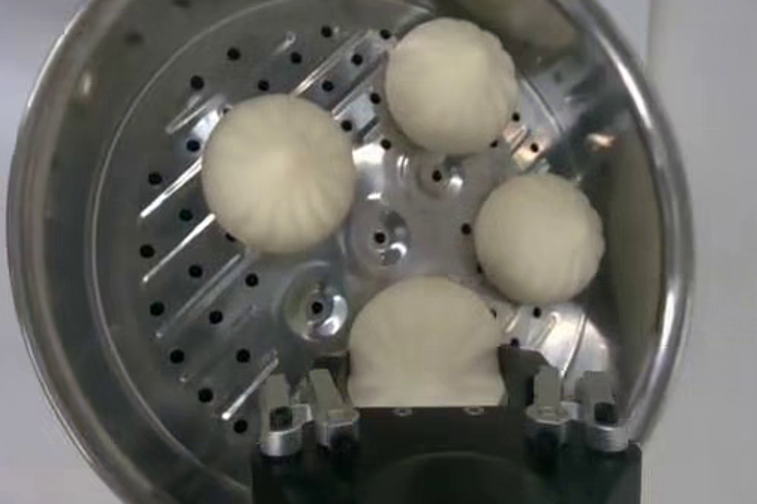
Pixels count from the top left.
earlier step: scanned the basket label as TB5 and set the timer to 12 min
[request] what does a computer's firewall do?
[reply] blocks unwanted network traffic
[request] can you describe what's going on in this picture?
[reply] a shiny round metal pan with holes in its base holds four pale, round bun-like items. a black gripper with silver metal parts reaches in from the bottom edge, right by one of them. the area around the pan is plain and light grey.
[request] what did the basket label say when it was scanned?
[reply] TB5
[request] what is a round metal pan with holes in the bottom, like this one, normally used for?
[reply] it's normally used for steaming food over hot water.
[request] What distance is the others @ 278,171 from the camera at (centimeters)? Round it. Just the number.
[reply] 21
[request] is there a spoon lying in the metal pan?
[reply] no, there's no spoon
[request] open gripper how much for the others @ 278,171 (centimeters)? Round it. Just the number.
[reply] 7
